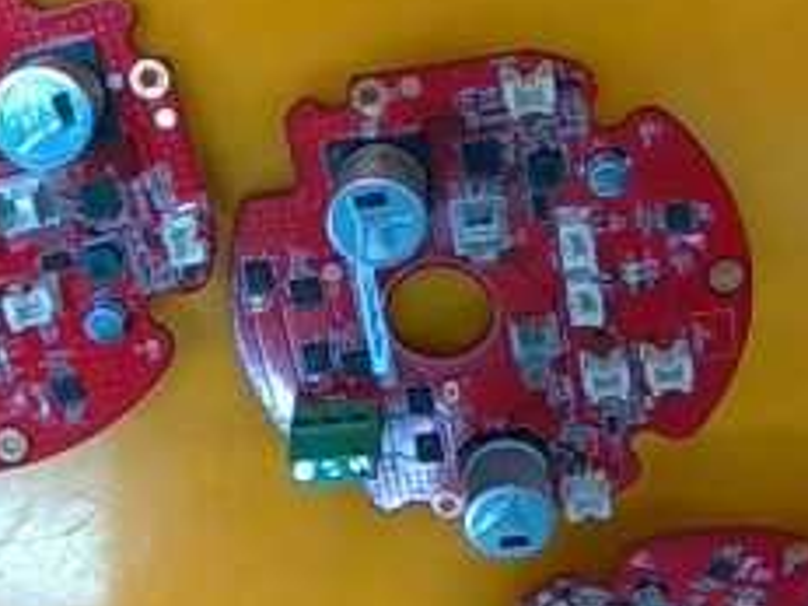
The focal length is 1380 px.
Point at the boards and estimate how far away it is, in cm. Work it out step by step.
Position in the image: (480, 274)
Opposite edges: (249, 198), (728, 385)
Span in pixels = sqrt((728 - 249)^2 + (385 - 198)^2) = 514 px
True span ≈ 9.2 cm
Depth = focal length * true span / span in pixels = 1380 * 9.2 / 514 = 24.7 cm
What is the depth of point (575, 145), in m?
0.230
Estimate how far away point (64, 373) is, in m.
0.239
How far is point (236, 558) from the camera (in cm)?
27.6
